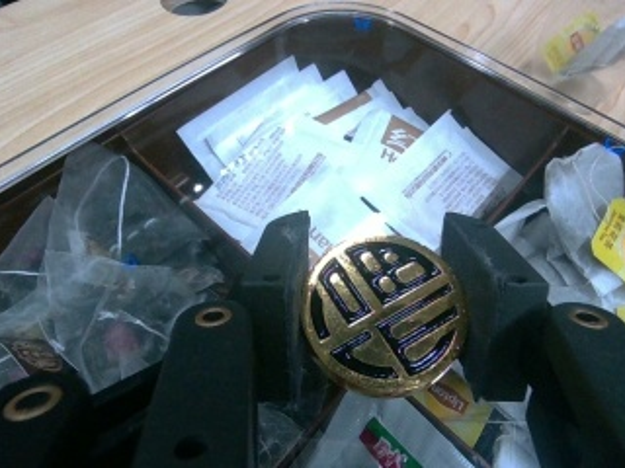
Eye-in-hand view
> Which is further off, the point at (502, 435) or the point at (469, 266)?
The point at (502, 435)
> Which is further off, the point at (286, 371) or the point at (450, 26)?
The point at (450, 26)
> Which is further off, the point at (41, 363) or the point at (364, 102)?
The point at (364, 102)
> Camera distance of the point at (315, 26), in cm?
20 centimeters
> How far is the point at (502, 435) located from the point at (469, 266), in cm?
7 centimeters
> Now find how far the point at (450, 26) is from the point at (41, 363). Use cm.
30 centimeters
